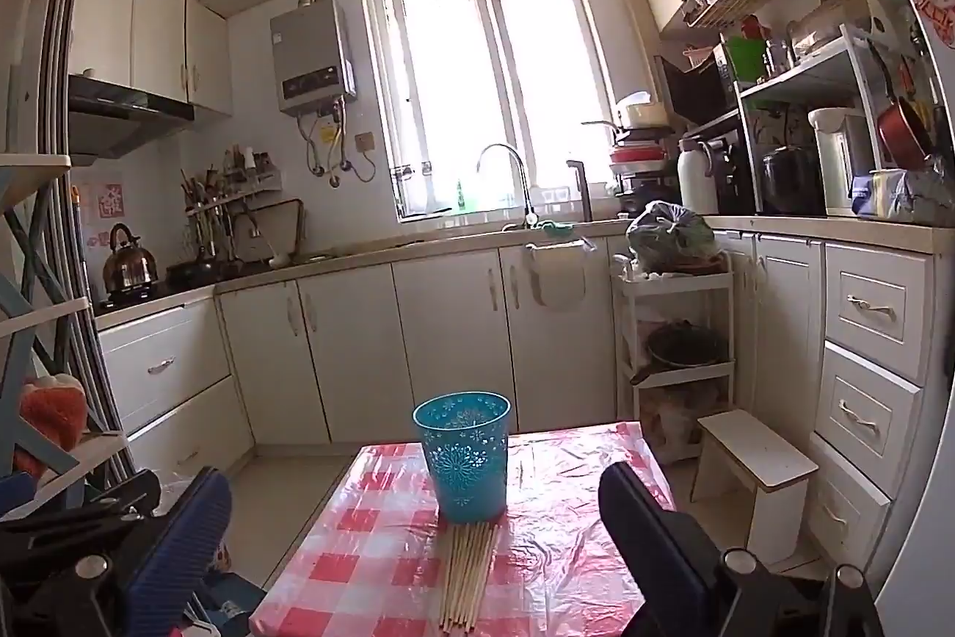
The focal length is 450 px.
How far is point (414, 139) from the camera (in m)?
2.062
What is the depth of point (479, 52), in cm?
190.3
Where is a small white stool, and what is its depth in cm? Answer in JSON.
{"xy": [739, 447], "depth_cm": 88.6}
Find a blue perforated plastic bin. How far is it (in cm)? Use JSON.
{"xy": [474, 447], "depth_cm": 57.9}
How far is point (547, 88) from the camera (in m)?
1.879
